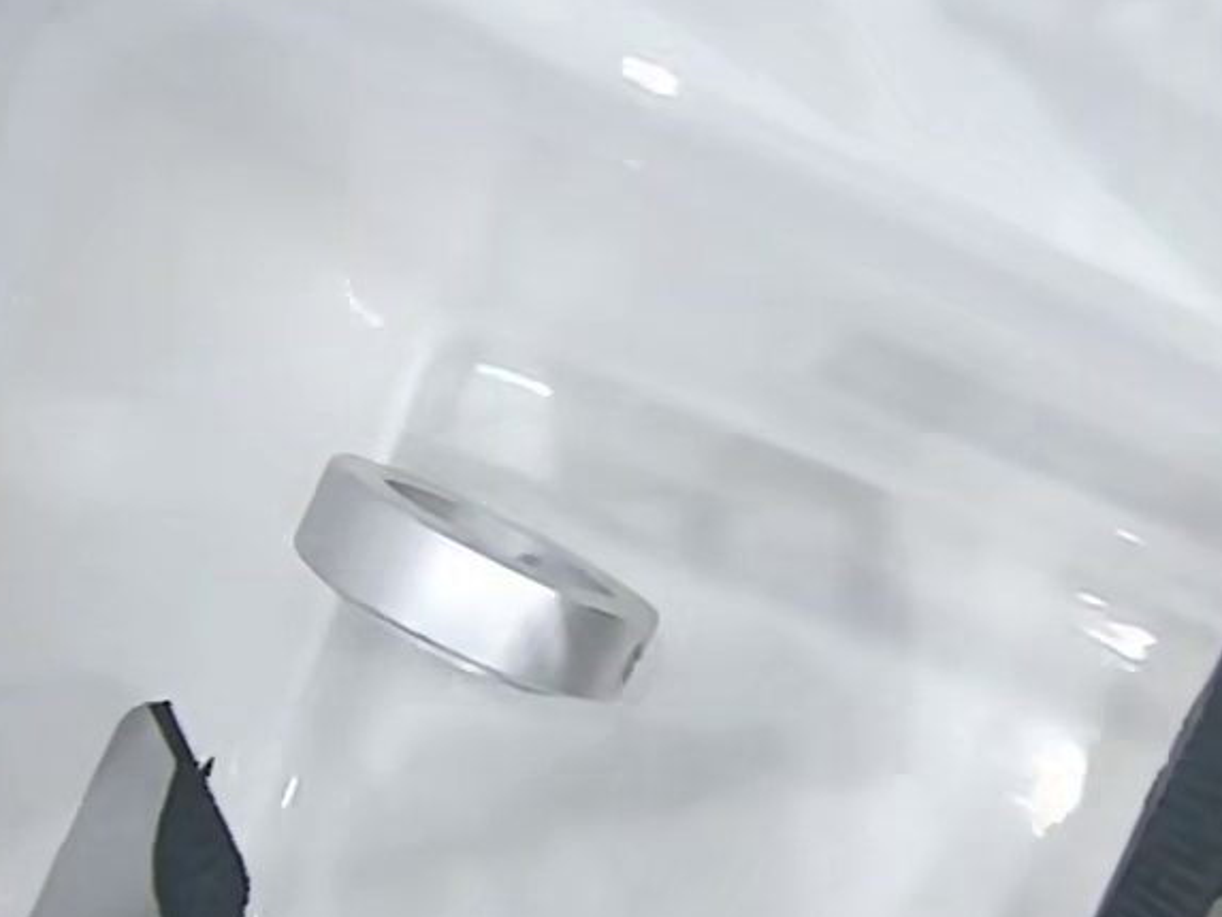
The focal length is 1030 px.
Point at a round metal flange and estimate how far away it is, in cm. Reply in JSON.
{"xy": [470, 583], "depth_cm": 12.3}
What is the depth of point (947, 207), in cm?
15.9
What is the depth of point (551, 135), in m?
0.155
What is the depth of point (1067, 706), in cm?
17.4
